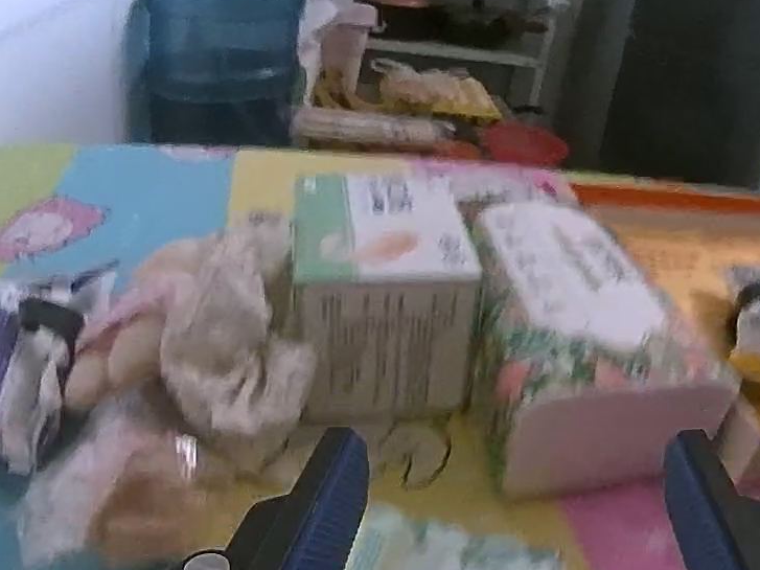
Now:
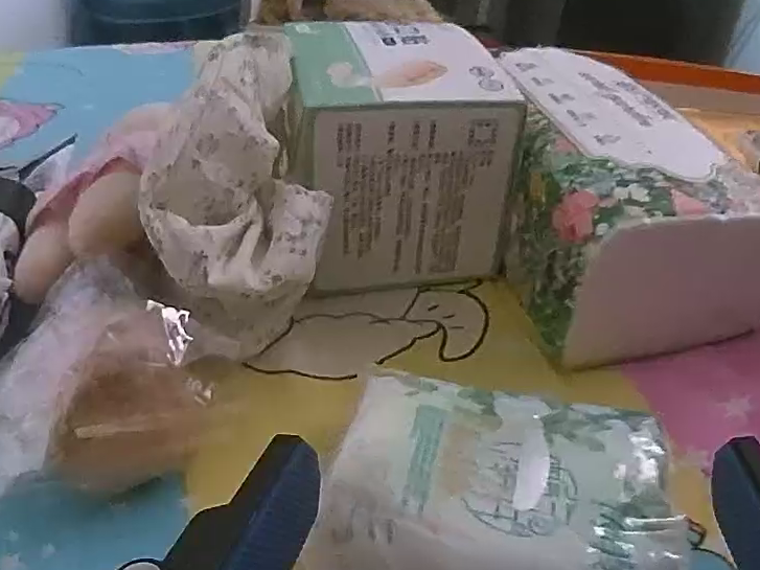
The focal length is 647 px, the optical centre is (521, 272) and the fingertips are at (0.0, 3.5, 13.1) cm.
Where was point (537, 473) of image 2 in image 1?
out of view
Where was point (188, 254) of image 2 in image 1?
[197, 401]
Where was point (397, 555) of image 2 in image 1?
out of view
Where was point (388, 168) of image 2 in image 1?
[365, 328]
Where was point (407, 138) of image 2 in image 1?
[379, 306]
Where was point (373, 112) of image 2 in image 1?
[350, 287]
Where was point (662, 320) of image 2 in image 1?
[593, 464]
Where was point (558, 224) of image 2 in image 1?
[500, 386]
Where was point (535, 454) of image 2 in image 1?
out of view
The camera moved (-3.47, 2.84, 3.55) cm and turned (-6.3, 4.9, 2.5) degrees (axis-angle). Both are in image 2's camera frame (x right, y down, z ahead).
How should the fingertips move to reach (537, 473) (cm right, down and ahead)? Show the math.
In image 1: out of view, so can't triangulate
Depth ≈ 13.0 cm
Right of the camera ≈ 0.3 cm
Down from the camera ≈ 4.2 cm
From the fingertips = (right, down, depth) - fingertips = (0.3, 4.2, 13.0) - (0.0, 3.5, 13.1) = (0.3, 0.7, -0.1) cm
Between the fingers? yes
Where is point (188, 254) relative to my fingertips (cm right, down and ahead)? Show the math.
In image 1: (197, 401)
Lens distortion: too large to triangulate
Depth ≈ 13.4 cm
Right of the camera ≈ -7.6 cm
Down from the camera ≈ -0.4 cm
From the fingertips = (right, down, depth) - fingertips = (-7.6, -0.4, 13.4) - (0.0, 3.5, 13.1) = (-7.6, -3.9, 0.3) cm
Between the fingers? no
